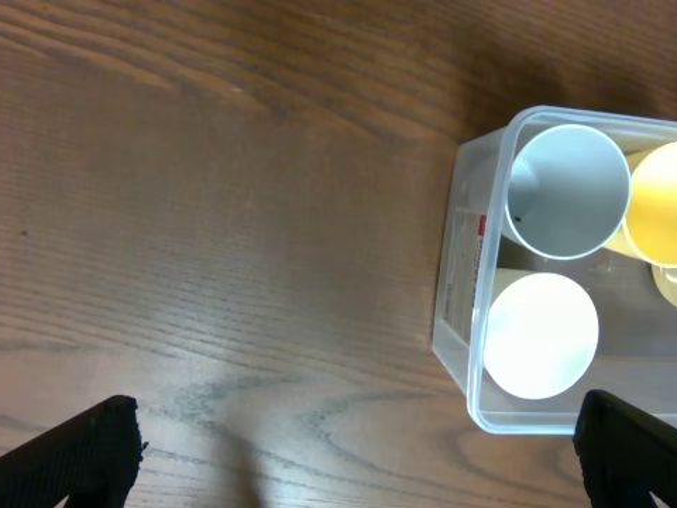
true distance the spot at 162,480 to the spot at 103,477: 0.30 m.
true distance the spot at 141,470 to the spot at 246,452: 0.08 m.
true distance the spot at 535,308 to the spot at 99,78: 0.31 m.
